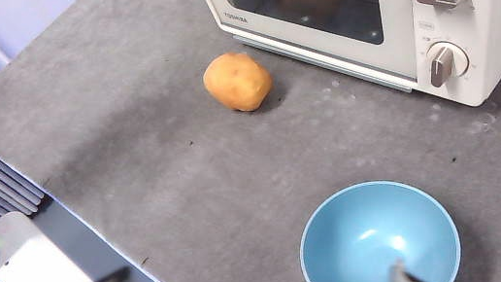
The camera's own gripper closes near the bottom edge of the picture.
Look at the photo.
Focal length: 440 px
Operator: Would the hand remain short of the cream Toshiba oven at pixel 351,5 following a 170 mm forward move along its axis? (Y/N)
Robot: Y
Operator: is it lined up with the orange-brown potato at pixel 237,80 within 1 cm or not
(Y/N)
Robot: N
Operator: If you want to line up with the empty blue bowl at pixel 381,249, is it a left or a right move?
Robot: Right
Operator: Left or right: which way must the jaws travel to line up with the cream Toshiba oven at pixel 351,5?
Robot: Right
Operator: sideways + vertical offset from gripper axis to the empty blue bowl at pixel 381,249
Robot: Right by 10.8 cm; down by 11.9 cm
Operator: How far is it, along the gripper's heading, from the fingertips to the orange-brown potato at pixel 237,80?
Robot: 39.4 cm
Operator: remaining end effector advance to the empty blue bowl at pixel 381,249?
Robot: 23.6 cm
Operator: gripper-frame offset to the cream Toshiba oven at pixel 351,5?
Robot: Right by 8.5 cm; up by 8.7 cm; forward by 33.1 cm
